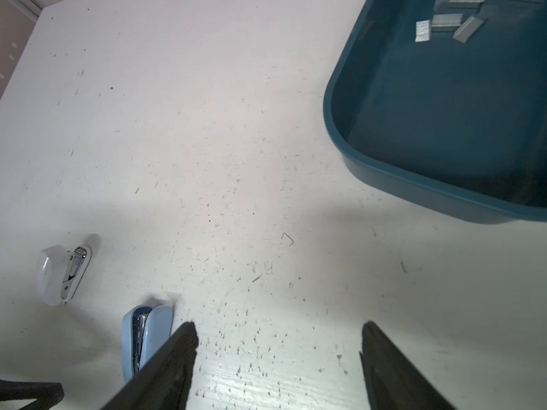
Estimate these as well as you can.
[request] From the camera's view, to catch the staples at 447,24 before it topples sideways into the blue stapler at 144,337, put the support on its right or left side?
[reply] left
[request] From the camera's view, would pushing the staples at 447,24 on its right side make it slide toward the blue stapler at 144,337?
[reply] yes
